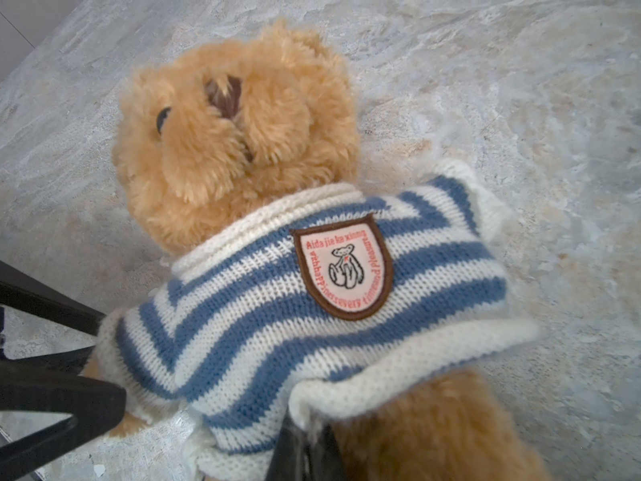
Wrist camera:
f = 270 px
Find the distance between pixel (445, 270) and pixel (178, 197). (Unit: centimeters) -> around 11.3 cm
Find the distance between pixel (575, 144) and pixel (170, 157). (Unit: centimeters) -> around 26.7 cm
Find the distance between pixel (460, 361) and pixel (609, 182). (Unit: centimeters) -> around 19.7 cm
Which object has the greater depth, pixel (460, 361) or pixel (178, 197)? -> pixel (178, 197)
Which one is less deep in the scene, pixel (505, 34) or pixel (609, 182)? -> pixel (609, 182)
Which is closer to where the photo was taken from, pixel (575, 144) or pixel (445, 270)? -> pixel (445, 270)
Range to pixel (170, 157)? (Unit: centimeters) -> around 10.7 cm
